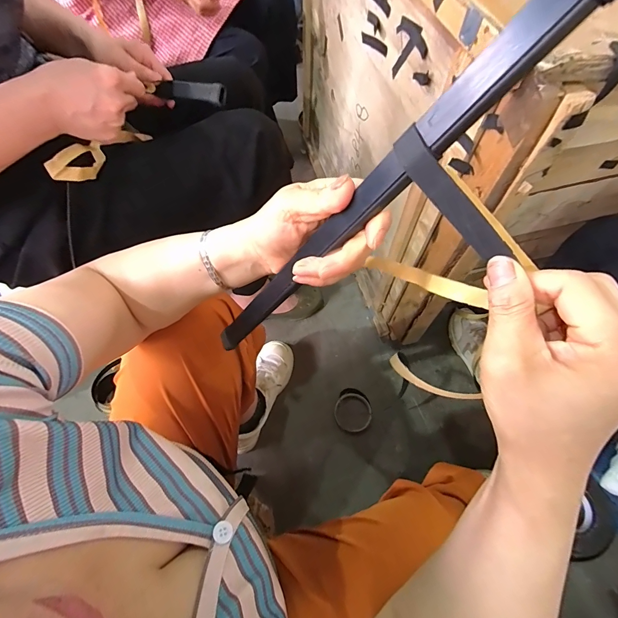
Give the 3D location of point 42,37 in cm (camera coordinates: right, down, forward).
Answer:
(-35.5, -36.2, 44.8)

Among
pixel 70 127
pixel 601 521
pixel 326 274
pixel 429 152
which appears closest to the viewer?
pixel 429 152

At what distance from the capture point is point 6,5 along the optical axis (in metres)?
0.359

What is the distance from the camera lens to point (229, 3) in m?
0.726

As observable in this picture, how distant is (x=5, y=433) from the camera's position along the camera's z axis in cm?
16.7

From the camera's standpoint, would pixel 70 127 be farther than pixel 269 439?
No

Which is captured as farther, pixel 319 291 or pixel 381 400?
pixel 319 291

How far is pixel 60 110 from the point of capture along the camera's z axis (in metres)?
0.340

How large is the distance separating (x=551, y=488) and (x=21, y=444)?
0.265m

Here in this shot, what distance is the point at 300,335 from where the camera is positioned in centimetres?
85.0

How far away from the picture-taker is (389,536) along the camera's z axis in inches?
12.85

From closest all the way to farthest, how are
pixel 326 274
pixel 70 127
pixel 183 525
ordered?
pixel 326 274 → pixel 183 525 → pixel 70 127

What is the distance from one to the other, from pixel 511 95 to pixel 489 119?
38mm

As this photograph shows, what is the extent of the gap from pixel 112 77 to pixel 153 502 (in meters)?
0.407

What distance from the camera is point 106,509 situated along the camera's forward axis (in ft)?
0.712

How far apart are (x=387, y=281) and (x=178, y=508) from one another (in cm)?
57.7

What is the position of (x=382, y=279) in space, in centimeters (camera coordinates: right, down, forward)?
(16.2, -6.4, 73.7)

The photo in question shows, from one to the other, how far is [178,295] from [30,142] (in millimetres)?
227

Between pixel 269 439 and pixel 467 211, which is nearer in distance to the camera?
pixel 467 211

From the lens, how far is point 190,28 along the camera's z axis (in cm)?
72.9

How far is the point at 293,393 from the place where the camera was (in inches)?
30.70

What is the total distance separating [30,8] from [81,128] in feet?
0.762

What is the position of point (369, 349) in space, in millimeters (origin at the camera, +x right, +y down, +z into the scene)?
(150, 100, 830)
